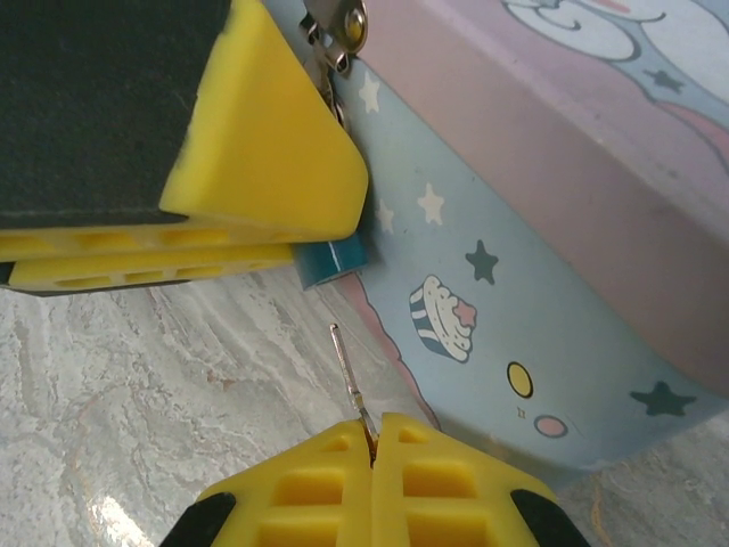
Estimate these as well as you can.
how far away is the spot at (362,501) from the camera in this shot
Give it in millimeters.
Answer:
62 millimeters.
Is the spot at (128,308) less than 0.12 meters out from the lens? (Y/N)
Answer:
N
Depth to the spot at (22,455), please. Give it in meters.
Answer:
The depth is 0.162 meters.
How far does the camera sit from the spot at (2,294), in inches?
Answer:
The camera is 7.8 inches from the spot at (2,294).
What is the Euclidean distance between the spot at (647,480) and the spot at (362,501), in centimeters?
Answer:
11.3 centimeters
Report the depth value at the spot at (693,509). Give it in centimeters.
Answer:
12.7 centimeters from the camera.
